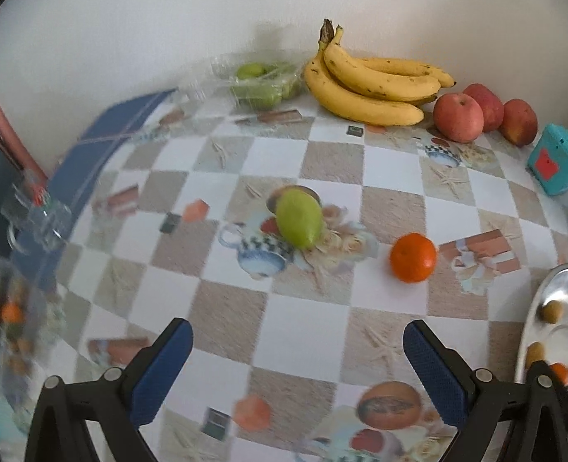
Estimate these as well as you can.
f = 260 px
Question: Length of the straight line joining the orange at (412, 257) and the green pear-shaped fruit at (299, 219)? Answer in centimeters. Format: JSON
Answer: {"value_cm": 9}

Question: Compute the depth of the point at (414, 422) in camera coordinates. Answer in centimeters. Format: JSON
Answer: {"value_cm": 13}

Question: Could you estimate how far the green pear-shaped fruit at (299, 219) is from the camera? Answer in centimeters. Format: JSON
Answer: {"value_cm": 20}

Question: I want to know how far the orange at (412, 257) is from the camera. Answer in centimeters. Format: JSON
Answer: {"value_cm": 17}

Question: please estimate depth for the point at (164, 197)
Answer in centimeters. Format: JSON
Answer: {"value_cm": 28}

Question: Is the bench at (303, 326) more distant from the camera than 9 centimeters? Format: JSON
Answer: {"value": true}

Question: which one closer to camera, the point at (299, 367) or the point at (102, 294)? Format: JSON
Answer: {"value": "point at (299, 367)"}

